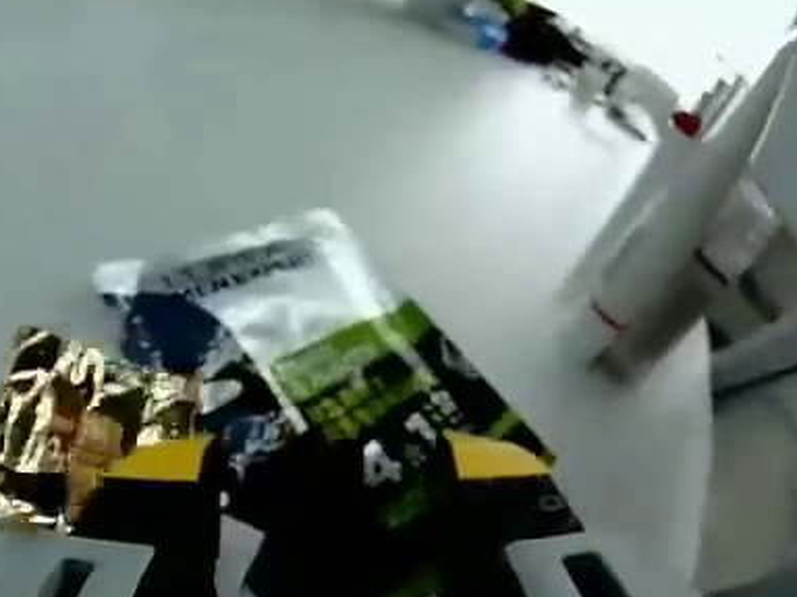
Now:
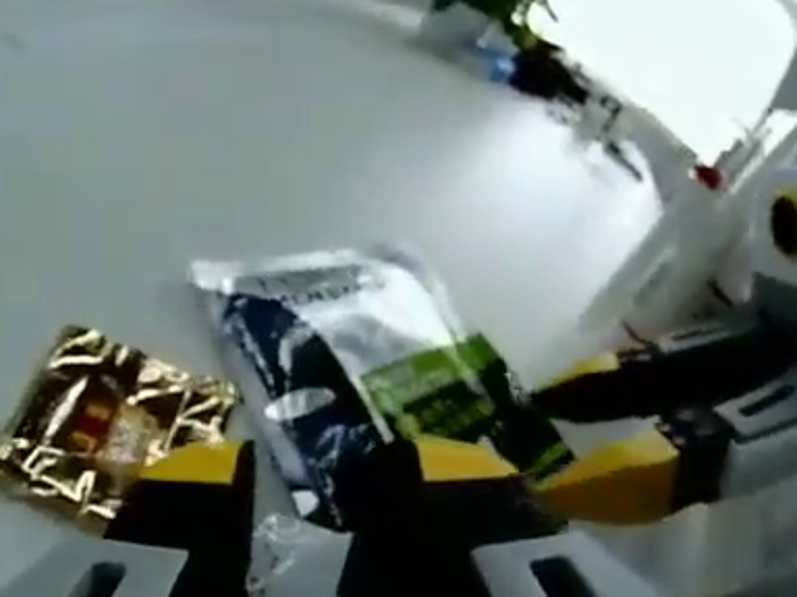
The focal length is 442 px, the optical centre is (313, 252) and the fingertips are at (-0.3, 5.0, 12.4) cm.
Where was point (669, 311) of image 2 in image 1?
[644, 288]
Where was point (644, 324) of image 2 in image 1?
[613, 303]
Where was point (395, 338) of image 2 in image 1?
[311, 319]
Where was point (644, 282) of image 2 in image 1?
[616, 253]
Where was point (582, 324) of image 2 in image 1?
[556, 301]
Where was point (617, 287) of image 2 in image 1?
[592, 258]
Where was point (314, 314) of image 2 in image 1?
[219, 303]
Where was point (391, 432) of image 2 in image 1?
[304, 420]
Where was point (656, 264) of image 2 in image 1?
[630, 230]
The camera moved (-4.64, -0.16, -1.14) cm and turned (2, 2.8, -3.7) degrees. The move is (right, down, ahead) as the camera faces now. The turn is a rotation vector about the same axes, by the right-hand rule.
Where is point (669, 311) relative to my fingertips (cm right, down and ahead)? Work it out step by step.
Match in image 1: (644, 288)
Lens distortion: too large to triangulate
Depth by eye ≈ 17.5 cm
Right of the camera ≈ 18.7 cm
Down from the camera ≈ 3.1 cm
Offset = (right, down, depth) − fingertips = (18.7, 3.1, 17.5) − (-0.3, 5.0, 12.4) = (19.0, -1.9, 5.1) cm
Between the fingers? no
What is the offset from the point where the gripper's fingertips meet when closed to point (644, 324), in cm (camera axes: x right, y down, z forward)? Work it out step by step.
Match in image 1: (613, 303)
Lens distortion: too large to triangulate
Depth by eye ≈ 18.6 cm
Right of the camera ≈ 17.8 cm
Down from the camera ≈ 3.9 cm
Offset = (right, down, depth) − fingertips = (17.8, 3.9, 18.6) − (-0.3, 5.0, 12.4) = (18.1, -1.1, 6.2) cm
Between the fingers? no
